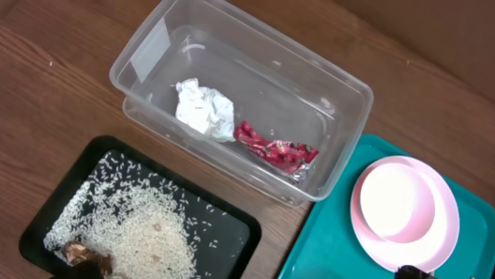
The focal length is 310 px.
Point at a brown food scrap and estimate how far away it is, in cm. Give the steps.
Location: (78, 254)
Edge pixels: (63, 247), (112, 269)
Apparent span = √((112 − 63)² + (269 − 247)²) = 54 px
True span ≈ 6.9 cm
Depth = focal length × true span ÷ apparent span = 310 × 6.9 ÷ 54 = 39.6 cm
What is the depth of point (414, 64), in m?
0.571
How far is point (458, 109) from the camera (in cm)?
56.5
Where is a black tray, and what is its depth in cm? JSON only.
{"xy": [234, 228], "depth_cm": 45.2}
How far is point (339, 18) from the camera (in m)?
0.568
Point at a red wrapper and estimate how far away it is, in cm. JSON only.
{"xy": [289, 155], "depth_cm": 44.1}
